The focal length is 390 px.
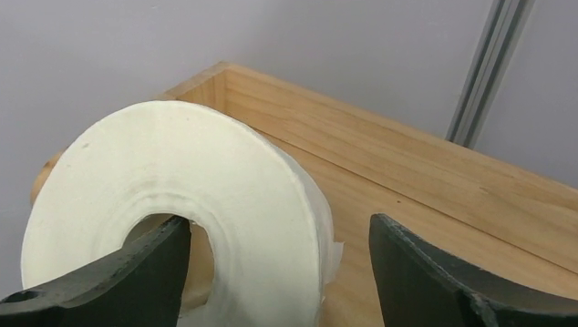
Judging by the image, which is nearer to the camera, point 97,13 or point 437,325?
point 437,325

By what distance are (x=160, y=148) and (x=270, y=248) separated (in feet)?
0.16

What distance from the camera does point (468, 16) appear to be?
46.7 cm

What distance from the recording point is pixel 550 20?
1.415ft

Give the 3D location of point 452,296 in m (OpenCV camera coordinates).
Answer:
(0.033, 0.027, 0.078)

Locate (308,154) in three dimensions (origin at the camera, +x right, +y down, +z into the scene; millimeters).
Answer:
(17, -8, 344)

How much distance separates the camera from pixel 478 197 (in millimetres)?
270

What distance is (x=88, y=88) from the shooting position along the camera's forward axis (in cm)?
46.3

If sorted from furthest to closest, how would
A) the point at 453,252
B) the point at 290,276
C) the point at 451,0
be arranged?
the point at 451,0, the point at 453,252, the point at 290,276

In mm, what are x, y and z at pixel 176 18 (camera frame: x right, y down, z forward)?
(-122, -157, 429)

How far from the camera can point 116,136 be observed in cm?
13.4

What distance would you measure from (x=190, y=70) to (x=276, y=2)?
0.13 m

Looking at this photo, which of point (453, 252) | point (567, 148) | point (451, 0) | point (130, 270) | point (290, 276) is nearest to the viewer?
point (130, 270)

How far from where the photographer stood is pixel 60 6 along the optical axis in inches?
15.95

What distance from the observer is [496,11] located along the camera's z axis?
17.63 inches

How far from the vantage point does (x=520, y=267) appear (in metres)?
0.26

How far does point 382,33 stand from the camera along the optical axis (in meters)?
0.47

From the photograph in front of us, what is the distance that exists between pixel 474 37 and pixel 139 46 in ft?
1.30

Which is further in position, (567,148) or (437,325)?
(567,148)

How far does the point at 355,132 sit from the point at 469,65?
28.9 cm

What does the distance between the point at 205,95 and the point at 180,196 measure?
23.2 cm

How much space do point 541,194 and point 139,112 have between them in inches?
9.38

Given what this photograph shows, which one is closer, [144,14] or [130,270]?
[130,270]
